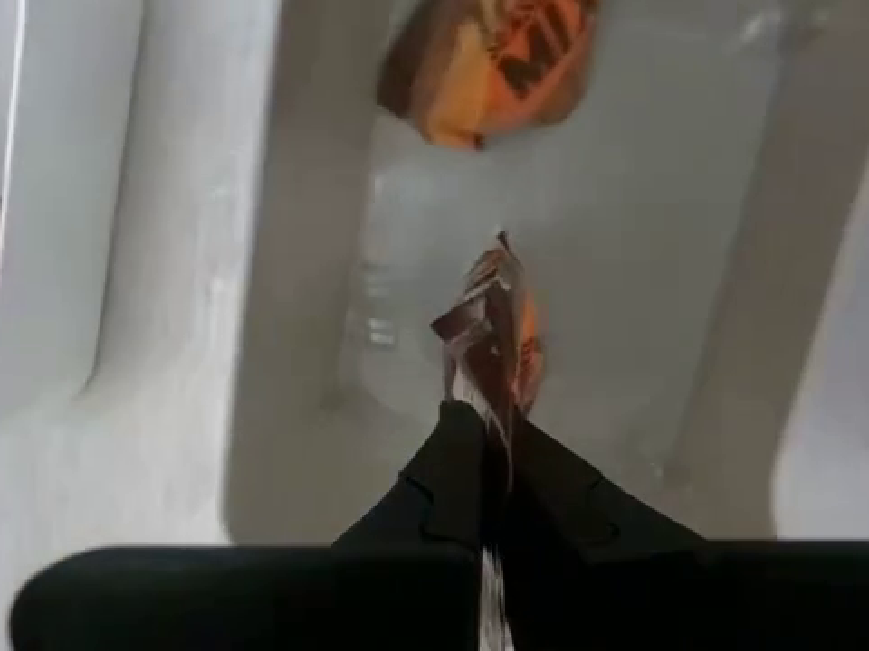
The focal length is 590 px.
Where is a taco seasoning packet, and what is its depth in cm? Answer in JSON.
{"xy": [484, 71], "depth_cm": 13.5}
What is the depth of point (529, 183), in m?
0.195
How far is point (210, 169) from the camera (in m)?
0.207
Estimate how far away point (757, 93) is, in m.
0.183
